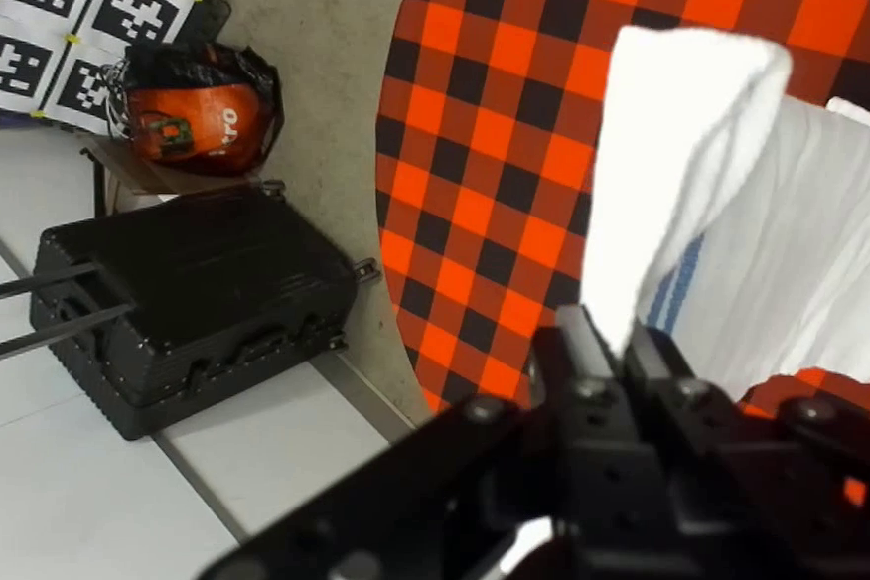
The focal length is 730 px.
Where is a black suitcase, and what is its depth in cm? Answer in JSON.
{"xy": [191, 289], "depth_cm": 152.1}
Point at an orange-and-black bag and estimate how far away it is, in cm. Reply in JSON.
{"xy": [193, 124], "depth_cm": 174.9}
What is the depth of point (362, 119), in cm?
176.2
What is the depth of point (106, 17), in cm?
186.3
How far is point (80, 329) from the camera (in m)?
1.368
